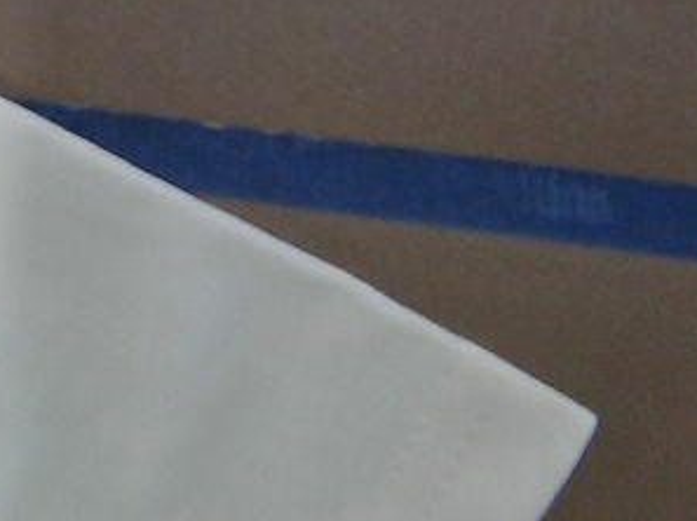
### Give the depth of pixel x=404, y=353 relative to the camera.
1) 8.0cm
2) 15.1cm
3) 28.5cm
2) 15.1cm

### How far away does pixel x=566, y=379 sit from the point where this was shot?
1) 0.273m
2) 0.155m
2) 0.155m

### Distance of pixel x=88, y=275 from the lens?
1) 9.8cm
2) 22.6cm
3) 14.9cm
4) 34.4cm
3) 14.9cm

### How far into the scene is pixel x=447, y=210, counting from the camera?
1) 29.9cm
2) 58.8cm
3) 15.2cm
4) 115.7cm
3) 15.2cm

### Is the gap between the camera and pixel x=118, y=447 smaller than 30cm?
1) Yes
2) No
1) Yes

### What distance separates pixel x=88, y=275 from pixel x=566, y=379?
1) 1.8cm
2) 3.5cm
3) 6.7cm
3) 6.7cm

